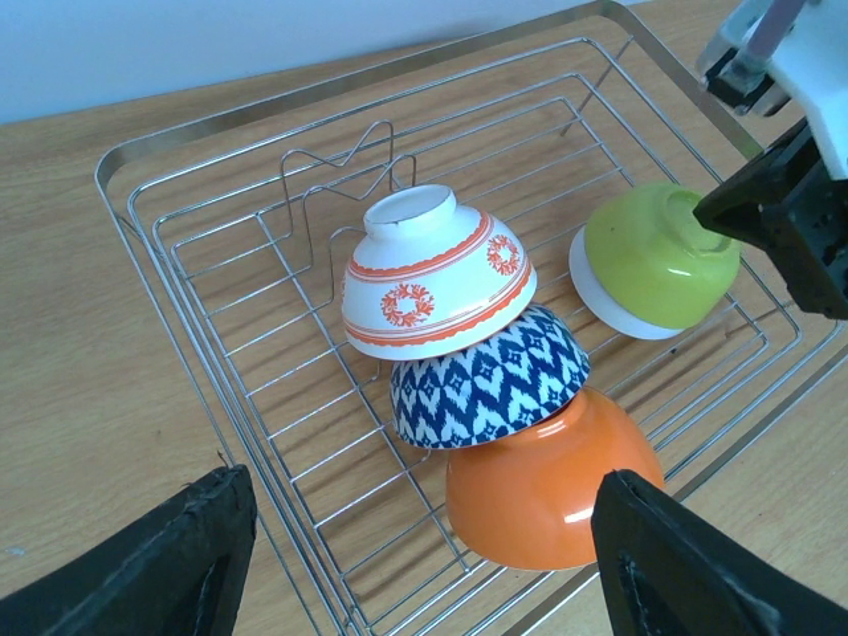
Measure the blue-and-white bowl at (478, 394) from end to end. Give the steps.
True size ~ 10.4 cm
Opposite edges: (395, 424), (577, 344)
Size in the image = sqrt((577 - 395)**2 + (424 - 344)**2) = 199 px
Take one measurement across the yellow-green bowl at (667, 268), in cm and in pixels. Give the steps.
True size ~ 10.0 cm
Opposite edges: (617, 198), (707, 313)
Size in the image = sqrt((707 - 617)**2 + (313 - 198)**2) = 146 px
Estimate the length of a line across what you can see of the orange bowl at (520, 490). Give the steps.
True size ~ 10.5 cm
Opposite edges: (458, 536), (650, 445)
Size in the image = sqrt((650 - 458)**2 + (536 - 445)**2) = 212 px
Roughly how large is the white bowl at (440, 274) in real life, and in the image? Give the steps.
True size ~ 9.6 cm
Opposite edges: (342, 299), (518, 241)
Size in the image = sqrt((518 - 342)**2 + (299 - 241)**2) = 185 px
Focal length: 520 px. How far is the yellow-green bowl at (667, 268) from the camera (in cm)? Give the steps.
Depth = focal length * true size / size in the image = 520 * 10.0 / 146 = 35.6 cm
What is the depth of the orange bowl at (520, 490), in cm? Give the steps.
Depth = focal length * true size / size in the image = 520 * 10.5 / 212 = 25.8 cm
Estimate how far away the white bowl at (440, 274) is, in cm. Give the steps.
Depth = focal length * true size / size in the image = 520 * 9.6 / 185 = 27.0 cm
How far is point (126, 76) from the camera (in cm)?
40.2
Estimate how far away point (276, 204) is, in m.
0.401
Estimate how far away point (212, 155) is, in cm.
41.2
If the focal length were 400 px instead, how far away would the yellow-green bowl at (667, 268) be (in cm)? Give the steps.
Depth = focal length * true size / size in the image = 400 * 10.0 / 146 = 27.4 cm
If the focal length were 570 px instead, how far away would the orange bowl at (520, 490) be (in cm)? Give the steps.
Depth = focal length * true size / size in the image = 570 * 10.5 / 212 = 28.2 cm
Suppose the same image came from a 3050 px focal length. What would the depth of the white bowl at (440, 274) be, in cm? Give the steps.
Depth = focal length * true size / size in the image = 3050 * 9.6 / 185 = 158.3 cm
